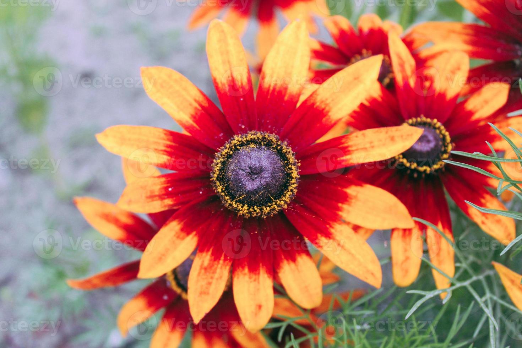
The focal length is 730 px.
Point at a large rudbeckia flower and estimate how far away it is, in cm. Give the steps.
Pixel: (259, 176)
Endpoints: (227, 25), (266, 320)
Size in the image = sqrt((266 - 227)^2 + (320 - 25)^2) = 298 px
True size ≈ 8.7 cm
Distance = focal length * true size / size in the image = 730 * 8.7 / 298 = 21.3 cm
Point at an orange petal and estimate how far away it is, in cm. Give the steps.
Pixel: (358, 148)
Endpoints: (300, 162), (422, 133)
Size in the image = sqrt((422 - 300)^2 + (162 - 133)^2) = 125 px
True size ≈ 3.5 cm
Distance = focal length * true size / size in the image = 730 * 3.5 / 125 = 20.4 cm
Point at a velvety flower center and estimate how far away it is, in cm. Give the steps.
Pixel: (256, 174)
Endpoints: (214, 162), (296, 186)
Size in the image = sqrt((296 - 214)^2 + (186 - 162)^2) = 85 px
True size ≈ 2.6 cm
Distance = focal length * true size / size in the image = 730 * 2.6 / 85 = 22.3 cm
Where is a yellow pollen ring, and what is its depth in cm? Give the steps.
Pixel: (254, 143)
Endpoints: (213, 162), (296, 184)
Size in the image = sqrt((296 - 213)^2 + (184 - 162)^2) = 86 px
True size ≈ 2.6 cm
Distance = focal length * true size / size in the image = 730 * 2.6 / 86 = 22.1 cm
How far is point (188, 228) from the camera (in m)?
0.210
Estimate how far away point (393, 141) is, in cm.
20.3
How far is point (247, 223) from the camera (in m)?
0.219
